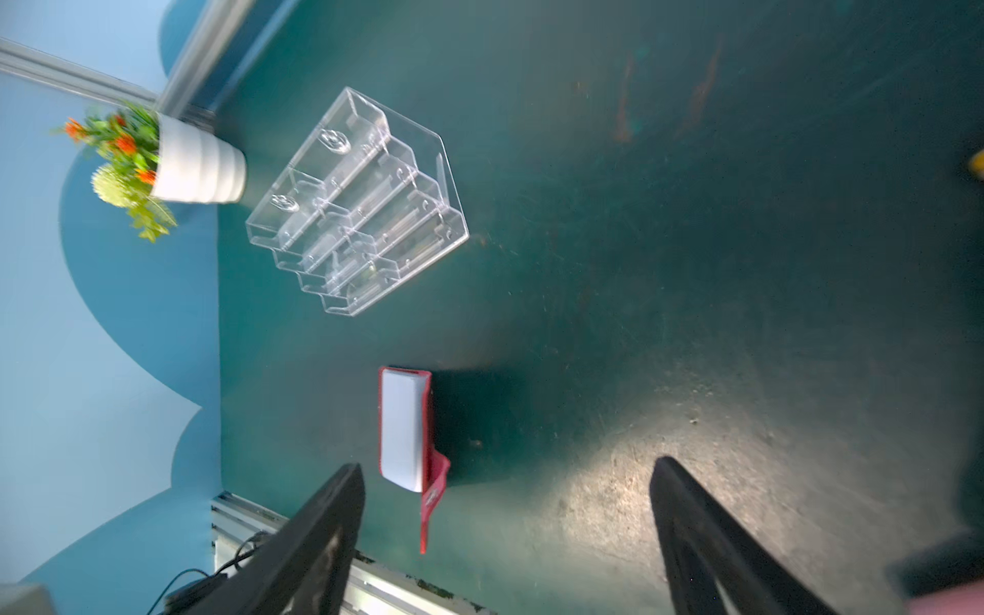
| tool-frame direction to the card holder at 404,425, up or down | down |
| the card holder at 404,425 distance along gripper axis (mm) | 175 |
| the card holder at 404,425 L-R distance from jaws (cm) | 8 to the left |
